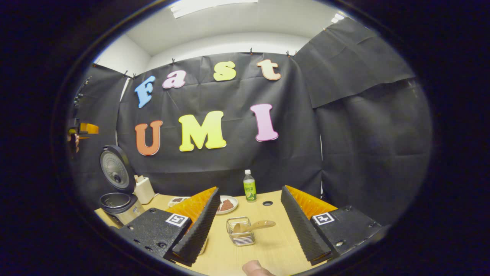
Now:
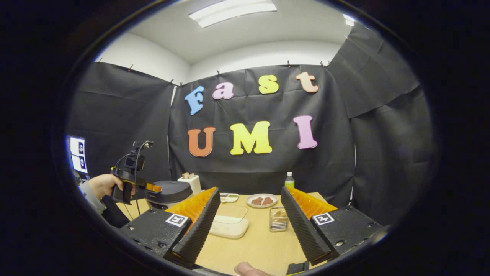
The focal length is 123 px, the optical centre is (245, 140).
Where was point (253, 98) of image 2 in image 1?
[206, 86]
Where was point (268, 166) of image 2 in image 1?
[223, 163]
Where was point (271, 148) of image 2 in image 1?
[225, 142]
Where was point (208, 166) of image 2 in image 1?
[158, 166]
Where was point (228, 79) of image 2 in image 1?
[182, 67]
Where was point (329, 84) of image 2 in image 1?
[293, 73]
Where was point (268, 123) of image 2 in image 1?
[221, 113]
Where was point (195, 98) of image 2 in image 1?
[145, 89]
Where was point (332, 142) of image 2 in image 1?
[294, 133]
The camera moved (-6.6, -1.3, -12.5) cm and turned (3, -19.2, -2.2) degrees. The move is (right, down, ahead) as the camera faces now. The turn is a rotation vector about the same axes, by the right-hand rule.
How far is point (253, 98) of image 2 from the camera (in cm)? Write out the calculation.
In image 1: (206, 86)
Lens distortion: too large to triangulate
Estimated depth ≈ 104.4 cm
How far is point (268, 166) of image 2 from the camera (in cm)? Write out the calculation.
In image 1: (223, 163)
Lens distortion: small
With the camera's turn undone = (223, 163) rotated by (-3, 19.2, 2.2) degrees = (264, 170)
Disparity in x = 264 - 268 = -4 px, too small to triangulate
Estimated depth ≈ 92.7 cm
